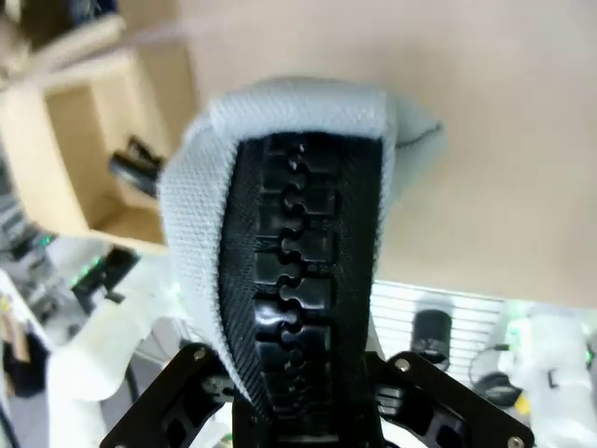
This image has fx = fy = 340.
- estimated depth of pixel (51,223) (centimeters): 45
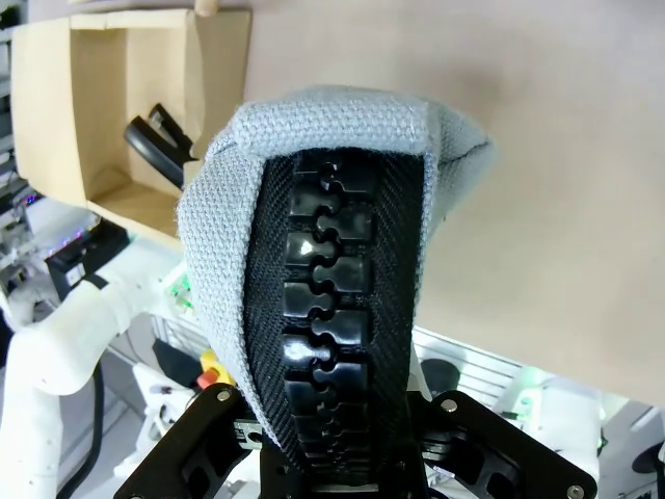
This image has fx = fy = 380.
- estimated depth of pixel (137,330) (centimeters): 271
